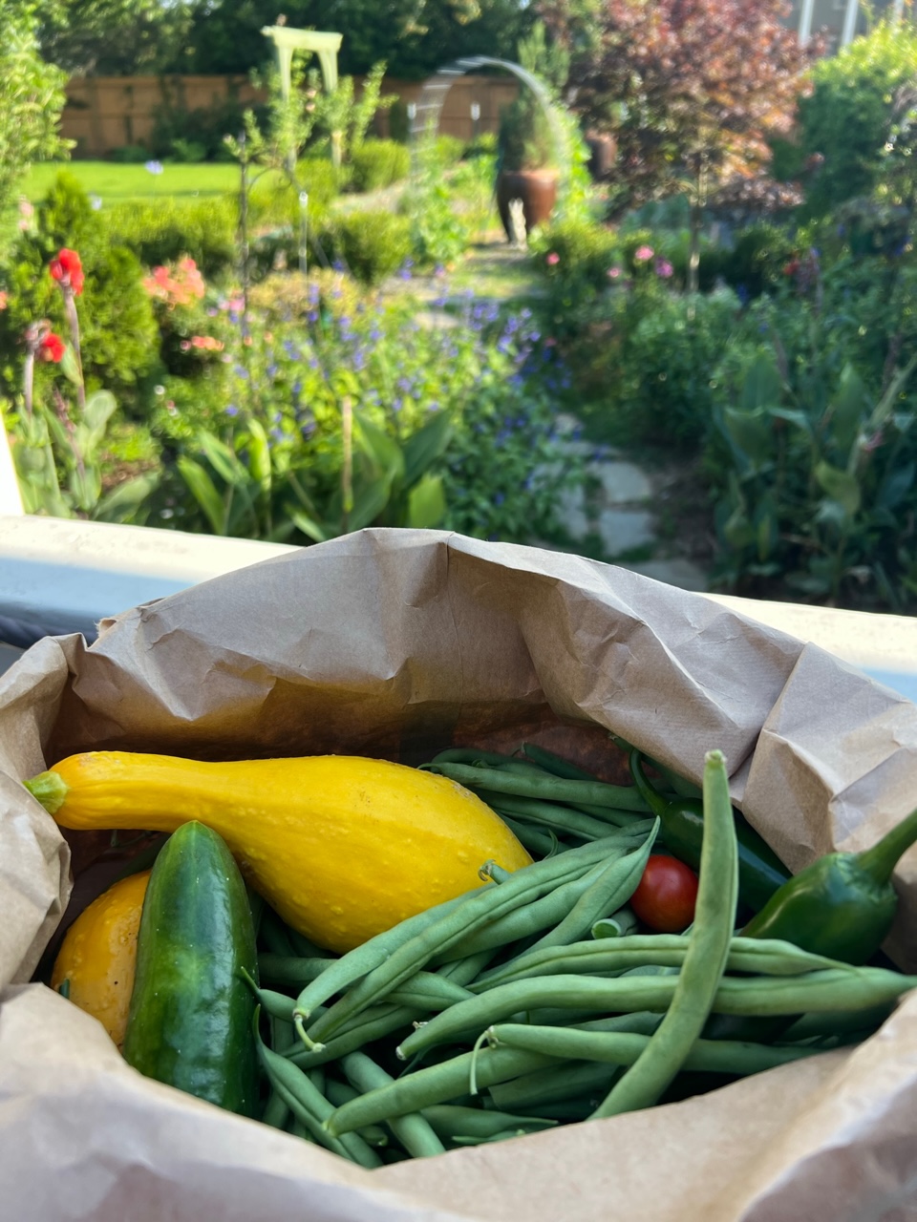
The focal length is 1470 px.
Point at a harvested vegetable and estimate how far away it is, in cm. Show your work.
Location: (301, 829)
Edge pixels: (30, 781), (528, 862)
Size in pixels = sqrt((528 - 30)**2 + (862 - 781)**2) = 505 px
Actual size ~ 20.2 cm
Distance from the camera = focal length * actual size / size in pixels = 1470 * 20.2 / 505 = 58.8 cm
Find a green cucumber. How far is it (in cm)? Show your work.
Location: (195, 974)
Edge pixels: (190, 823), (200, 1096)
Size in pixels = sqrt((200 - 190)**2 + (1096 - 823)**2) = 273 px
Actual size ~ 9.9 cm
Distance from the camera = focal length * actual size / size in pixels = 1470 * 9.9 / 273 = 53.3 cm
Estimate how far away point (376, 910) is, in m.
0.580
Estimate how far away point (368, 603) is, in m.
0.598
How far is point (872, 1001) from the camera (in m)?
0.467
